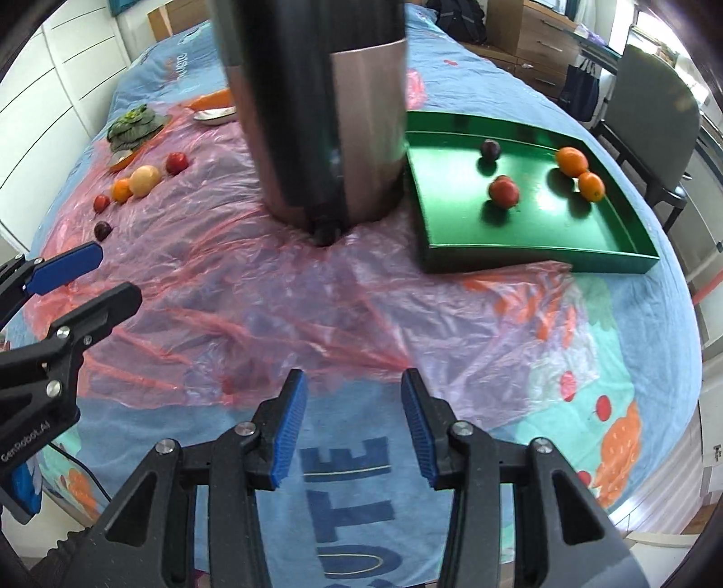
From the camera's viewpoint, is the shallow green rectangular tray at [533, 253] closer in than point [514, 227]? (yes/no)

Yes.

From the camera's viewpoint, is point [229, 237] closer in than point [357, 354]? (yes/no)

No.

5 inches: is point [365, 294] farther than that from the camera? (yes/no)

Yes.

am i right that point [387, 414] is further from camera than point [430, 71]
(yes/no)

No.

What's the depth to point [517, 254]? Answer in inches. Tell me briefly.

Maybe 7 inches.

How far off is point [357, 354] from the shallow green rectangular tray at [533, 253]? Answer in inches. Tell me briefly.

It's about 6 inches.

